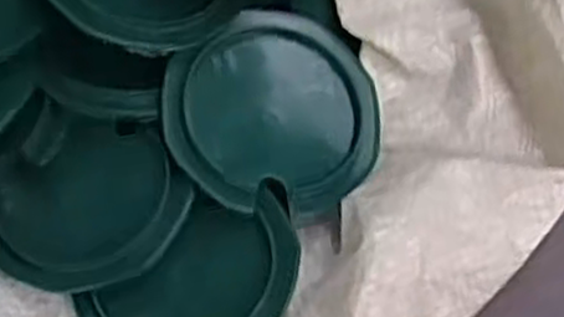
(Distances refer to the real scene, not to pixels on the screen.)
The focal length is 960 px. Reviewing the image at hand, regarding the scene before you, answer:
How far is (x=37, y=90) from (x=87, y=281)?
0.230 ft

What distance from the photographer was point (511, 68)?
34.8 cm

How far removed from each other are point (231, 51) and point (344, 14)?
4.5 cm

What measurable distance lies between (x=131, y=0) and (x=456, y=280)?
146mm

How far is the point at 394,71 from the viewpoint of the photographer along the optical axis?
356 millimetres

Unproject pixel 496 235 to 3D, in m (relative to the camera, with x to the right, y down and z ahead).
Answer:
(0.071, 0.026, 0.320)

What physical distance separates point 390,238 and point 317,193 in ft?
0.115

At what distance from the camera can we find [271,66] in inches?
13.54

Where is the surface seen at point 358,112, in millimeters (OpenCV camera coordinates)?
(27, -16, 345)

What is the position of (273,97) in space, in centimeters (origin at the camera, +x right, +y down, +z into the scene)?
(-0.3, -2.1, 34.1)

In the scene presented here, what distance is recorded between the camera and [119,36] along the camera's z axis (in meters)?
0.331

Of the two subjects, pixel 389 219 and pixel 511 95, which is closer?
pixel 389 219

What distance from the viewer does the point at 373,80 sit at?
35.3 centimetres

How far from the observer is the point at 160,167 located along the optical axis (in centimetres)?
32.4

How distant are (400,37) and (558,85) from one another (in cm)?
5.9

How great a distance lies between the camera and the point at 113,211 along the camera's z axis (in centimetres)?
31.9

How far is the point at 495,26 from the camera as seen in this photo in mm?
353

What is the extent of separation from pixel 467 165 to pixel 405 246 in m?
0.038

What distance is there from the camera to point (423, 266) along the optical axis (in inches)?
12.13
